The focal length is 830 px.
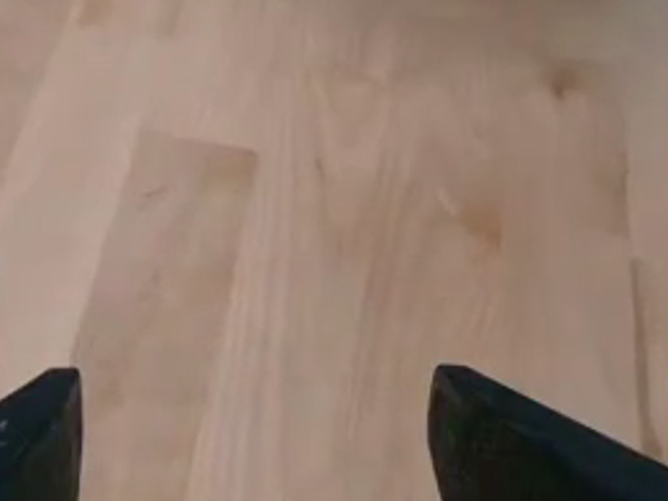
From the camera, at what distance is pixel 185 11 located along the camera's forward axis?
1.176 ft

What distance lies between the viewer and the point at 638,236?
0.330m

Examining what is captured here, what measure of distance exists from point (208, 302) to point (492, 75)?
0.161 meters

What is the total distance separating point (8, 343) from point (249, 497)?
9.5cm

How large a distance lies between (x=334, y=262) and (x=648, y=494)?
0.755 ft

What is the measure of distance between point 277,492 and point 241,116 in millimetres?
151

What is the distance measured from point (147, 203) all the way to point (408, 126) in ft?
0.359

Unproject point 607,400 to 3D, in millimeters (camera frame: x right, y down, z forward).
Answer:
(88, 50, 292)

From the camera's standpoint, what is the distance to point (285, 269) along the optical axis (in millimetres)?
298

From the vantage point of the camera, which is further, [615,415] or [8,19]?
[8,19]

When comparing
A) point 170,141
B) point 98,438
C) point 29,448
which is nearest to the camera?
point 29,448

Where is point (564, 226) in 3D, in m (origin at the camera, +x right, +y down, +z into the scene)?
(0.083, -0.009, 0.328)

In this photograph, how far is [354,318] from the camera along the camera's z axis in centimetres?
29.3

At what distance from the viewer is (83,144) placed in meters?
0.313

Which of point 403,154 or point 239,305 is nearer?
point 239,305

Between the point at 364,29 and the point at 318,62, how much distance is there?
0.029 m

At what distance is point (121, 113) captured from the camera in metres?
0.324

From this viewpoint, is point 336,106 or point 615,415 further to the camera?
point 336,106

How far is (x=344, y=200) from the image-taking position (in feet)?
1.044

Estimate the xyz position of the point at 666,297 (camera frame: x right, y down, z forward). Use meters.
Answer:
(0.115, 0.017, 0.318)

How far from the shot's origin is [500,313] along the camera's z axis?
0.304 m

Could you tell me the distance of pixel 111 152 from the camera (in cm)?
31.4

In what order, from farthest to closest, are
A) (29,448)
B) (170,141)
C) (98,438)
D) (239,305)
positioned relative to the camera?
(170,141) → (239,305) → (98,438) → (29,448)
